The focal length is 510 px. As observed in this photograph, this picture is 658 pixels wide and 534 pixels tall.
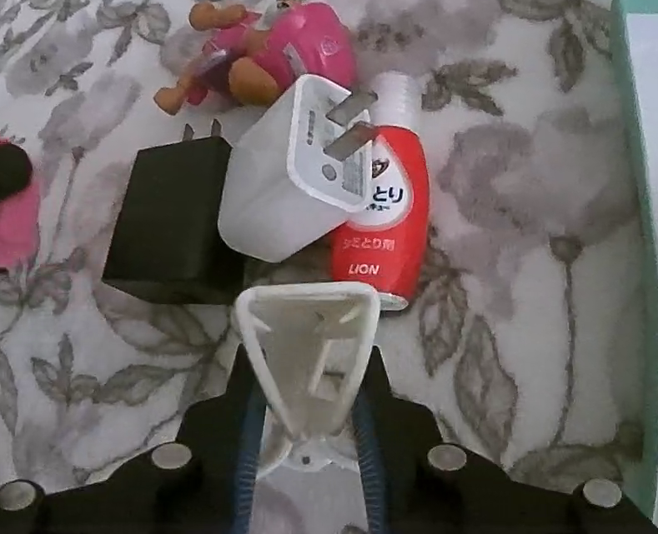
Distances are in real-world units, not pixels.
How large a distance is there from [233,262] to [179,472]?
3.64 inches

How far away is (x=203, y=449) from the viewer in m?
0.08

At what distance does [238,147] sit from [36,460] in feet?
0.51

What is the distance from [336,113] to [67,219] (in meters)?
0.14

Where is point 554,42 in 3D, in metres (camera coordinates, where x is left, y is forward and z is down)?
(-0.078, 0.151, -0.075)

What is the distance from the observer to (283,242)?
0.15 meters

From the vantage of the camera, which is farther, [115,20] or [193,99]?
[115,20]

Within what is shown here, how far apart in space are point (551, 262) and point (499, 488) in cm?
8.3

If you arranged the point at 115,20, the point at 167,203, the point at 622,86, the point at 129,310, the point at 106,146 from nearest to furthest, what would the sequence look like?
the point at 622,86, the point at 167,203, the point at 129,310, the point at 106,146, the point at 115,20

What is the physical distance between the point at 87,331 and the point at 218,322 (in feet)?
0.20

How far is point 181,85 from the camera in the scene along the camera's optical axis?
18.0cm

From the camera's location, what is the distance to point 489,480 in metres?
0.07

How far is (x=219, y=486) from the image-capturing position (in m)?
0.07

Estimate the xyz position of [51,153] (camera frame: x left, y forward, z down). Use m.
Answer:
(0.140, 0.228, -0.055)

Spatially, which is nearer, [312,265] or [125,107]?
[312,265]

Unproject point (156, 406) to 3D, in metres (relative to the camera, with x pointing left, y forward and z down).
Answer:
(0.060, 0.169, 0.050)

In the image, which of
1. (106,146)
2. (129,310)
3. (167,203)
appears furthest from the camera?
(106,146)

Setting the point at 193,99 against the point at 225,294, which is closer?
the point at 225,294

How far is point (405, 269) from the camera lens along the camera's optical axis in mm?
137

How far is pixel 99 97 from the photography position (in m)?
0.23

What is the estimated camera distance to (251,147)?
0.485 feet

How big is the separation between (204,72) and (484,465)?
0.15m

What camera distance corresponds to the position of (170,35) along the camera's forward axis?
0.22 meters
